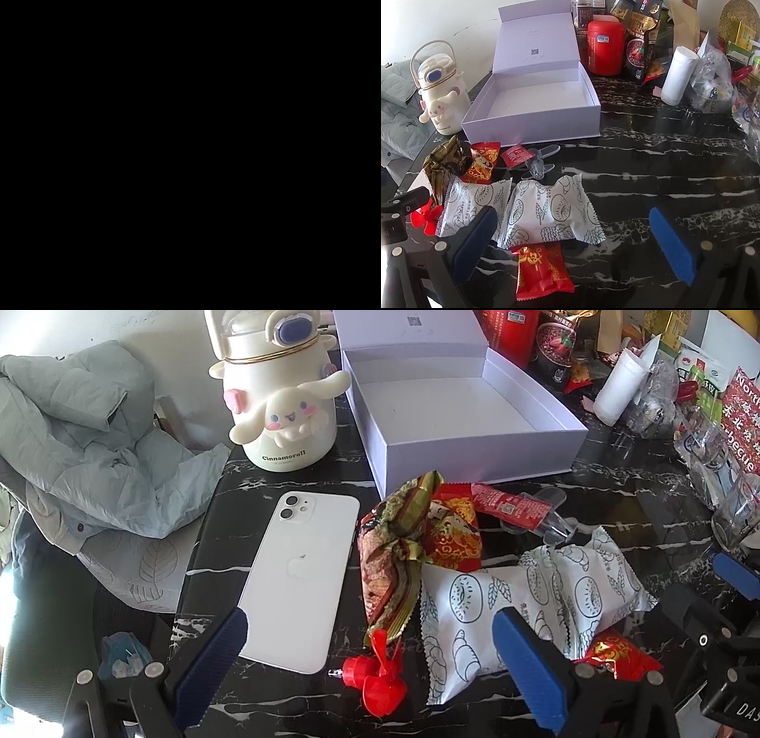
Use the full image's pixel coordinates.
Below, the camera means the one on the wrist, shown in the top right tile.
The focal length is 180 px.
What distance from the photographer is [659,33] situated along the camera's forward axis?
401mm

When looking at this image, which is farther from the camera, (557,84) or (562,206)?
(557,84)

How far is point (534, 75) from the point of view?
0.424 metres

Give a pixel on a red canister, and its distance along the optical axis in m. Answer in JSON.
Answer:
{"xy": [606, 48], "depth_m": 0.411}

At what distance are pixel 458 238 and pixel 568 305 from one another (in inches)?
5.47

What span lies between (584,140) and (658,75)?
0.934ft

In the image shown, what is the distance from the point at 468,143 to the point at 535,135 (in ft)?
0.466

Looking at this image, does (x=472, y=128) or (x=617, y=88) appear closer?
(x=472, y=128)

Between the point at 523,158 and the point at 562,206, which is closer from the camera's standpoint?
the point at 562,206

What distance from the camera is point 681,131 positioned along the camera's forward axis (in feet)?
0.991

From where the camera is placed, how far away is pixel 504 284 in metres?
0.150

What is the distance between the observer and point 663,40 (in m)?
0.417

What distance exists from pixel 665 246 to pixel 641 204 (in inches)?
5.45

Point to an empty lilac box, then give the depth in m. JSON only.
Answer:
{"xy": [533, 102], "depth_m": 0.382}

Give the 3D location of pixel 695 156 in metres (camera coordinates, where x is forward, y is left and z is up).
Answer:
(0.259, -0.214, -0.004)

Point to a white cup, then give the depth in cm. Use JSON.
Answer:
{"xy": [678, 80], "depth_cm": 31.7}

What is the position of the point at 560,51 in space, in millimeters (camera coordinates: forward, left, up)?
(413, 26, 261)

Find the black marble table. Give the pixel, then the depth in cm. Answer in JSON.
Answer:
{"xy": [663, 173], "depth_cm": 23.9}

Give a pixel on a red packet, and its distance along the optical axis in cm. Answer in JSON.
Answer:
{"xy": [542, 271], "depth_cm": 13.6}

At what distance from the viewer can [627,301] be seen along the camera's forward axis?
133 mm

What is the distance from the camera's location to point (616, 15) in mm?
437

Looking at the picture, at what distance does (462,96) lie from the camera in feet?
0.975
